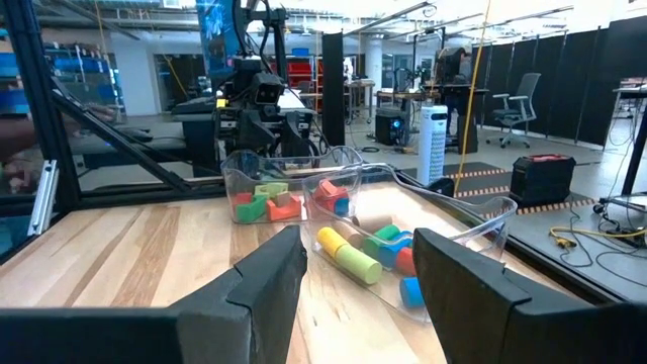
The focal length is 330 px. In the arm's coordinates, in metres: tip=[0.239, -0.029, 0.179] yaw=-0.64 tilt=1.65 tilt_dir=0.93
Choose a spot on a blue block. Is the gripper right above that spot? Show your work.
Blue block: pixel (409, 287)
Spot straight below the gripper: below the picture
Error right in the picture: about 0.075 m
Error up in the picture: about 0.216 m
Picture right, in the arm's axes = (cos(yaw), sin(yaw)) = (cos(-0.64), sin(-0.64)) = (0.802, -0.597)
Picture up, in the arm's axes = (-sin(yaw), cos(yaw)) = (0.597, 0.802)
Move = error right * picture right + error up * picture up = 0.075 * (0.802, -0.597) + 0.216 * (0.597, 0.802) = (0.189, 0.128) m
Goal = tip + move = (0.239, -0.029) + (0.189, 0.128) = (0.428, 0.099) m
Distance to move = sqrt(0.189^2 + 0.128^2) = 0.228 m
Lined up (within 0.02 m)? 0.228 >= 0.02, so no
